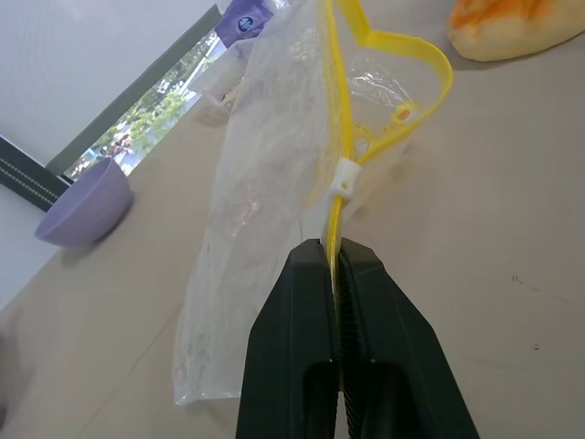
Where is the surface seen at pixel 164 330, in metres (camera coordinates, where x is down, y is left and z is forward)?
(0.069, 0.081, 0.229)

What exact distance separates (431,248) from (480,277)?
0.95 inches

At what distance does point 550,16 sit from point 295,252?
0.212m

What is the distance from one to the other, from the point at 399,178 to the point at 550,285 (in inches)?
3.40

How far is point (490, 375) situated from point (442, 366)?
0.229 ft

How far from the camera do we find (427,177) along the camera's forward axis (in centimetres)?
17.9

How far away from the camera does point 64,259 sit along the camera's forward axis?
18.84 inches

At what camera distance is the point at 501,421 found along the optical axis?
105 millimetres

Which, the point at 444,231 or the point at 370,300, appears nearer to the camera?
the point at 370,300

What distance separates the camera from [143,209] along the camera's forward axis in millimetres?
418

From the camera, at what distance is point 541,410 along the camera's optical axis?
10.1 cm

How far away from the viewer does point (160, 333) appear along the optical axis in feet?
0.754

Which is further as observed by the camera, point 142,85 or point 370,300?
point 142,85

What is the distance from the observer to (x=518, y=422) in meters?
0.102

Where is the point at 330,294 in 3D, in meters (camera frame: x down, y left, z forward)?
(0.014, -0.007, 0.069)

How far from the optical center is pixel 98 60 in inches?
27.53

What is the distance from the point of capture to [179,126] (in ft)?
1.917

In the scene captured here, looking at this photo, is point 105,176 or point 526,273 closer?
point 526,273

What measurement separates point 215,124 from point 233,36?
10.7cm

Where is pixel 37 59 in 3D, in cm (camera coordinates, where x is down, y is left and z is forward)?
(-29.6, 46.5, 65.4)

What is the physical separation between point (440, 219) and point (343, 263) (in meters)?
0.100

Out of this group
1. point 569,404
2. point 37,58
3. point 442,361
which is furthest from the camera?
point 37,58

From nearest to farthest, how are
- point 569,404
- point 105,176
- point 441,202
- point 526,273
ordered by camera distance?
point 569,404 < point 526,273 < point 441,202 < point 105,176
